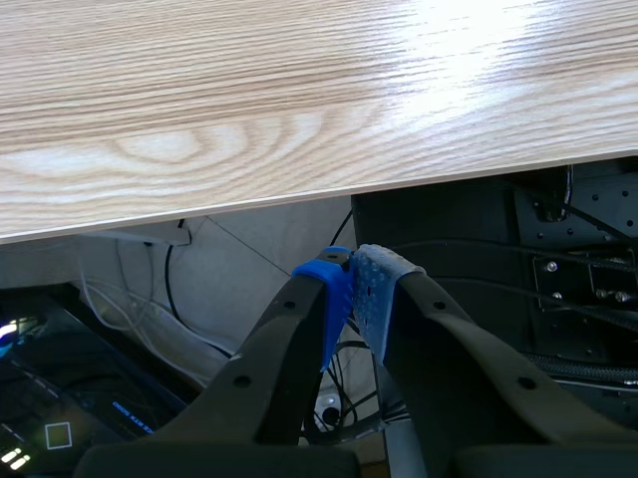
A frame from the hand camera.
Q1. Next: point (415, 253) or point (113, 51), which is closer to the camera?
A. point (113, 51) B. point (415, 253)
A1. A

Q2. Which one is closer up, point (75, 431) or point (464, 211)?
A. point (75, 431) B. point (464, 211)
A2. B

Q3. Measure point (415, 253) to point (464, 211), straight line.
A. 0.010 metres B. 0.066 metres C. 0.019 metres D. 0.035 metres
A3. B

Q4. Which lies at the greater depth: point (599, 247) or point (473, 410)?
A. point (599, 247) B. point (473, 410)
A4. A

